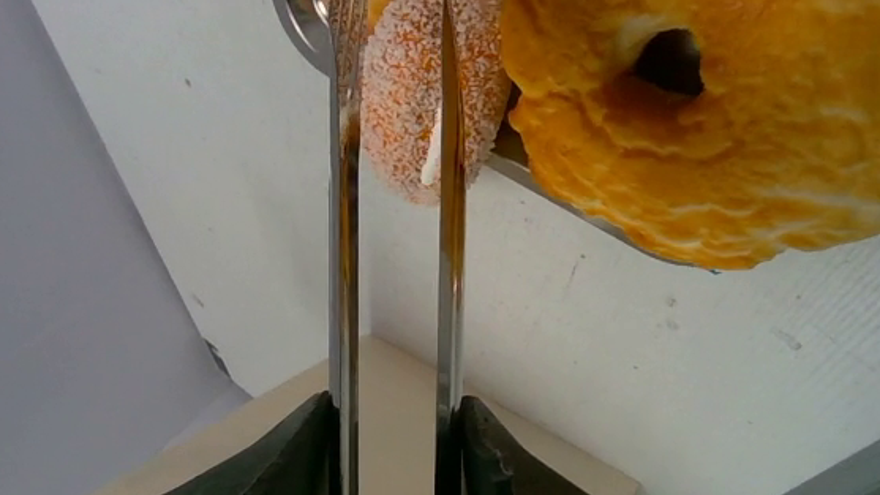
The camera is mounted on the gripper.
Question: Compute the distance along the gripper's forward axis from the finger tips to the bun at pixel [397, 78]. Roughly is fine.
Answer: 14 cm.

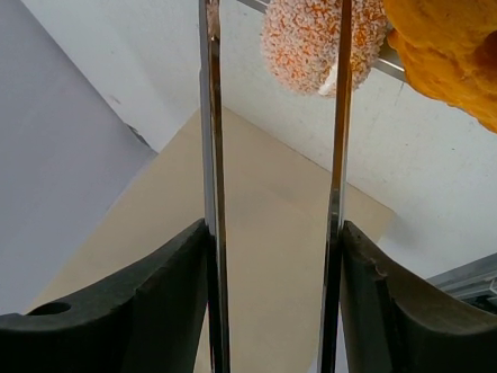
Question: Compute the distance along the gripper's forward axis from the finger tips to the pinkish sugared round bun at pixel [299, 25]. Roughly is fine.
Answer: 10 cm.

